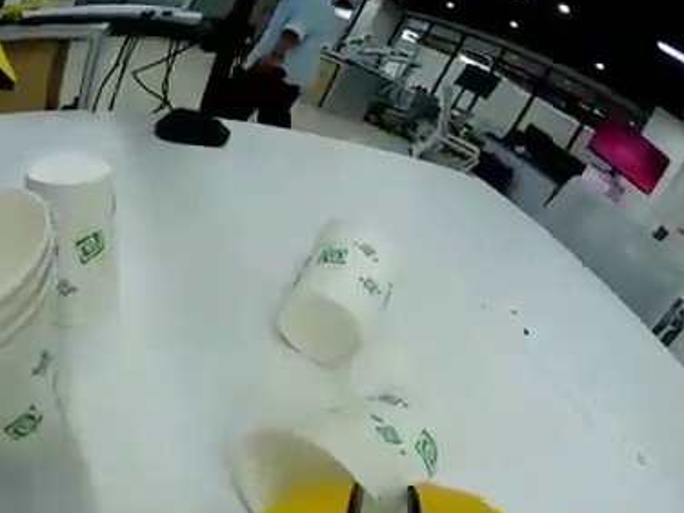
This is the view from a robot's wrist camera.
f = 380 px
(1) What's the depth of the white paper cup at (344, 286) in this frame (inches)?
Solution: 8.6 inches
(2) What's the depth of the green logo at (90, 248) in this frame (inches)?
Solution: 6.1 inches
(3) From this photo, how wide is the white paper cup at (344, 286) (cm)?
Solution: 5.2 centimeters
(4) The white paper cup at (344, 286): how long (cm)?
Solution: 9.5 centimeters
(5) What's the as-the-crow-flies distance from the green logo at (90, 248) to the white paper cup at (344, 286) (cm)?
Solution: 14.5 centimeters
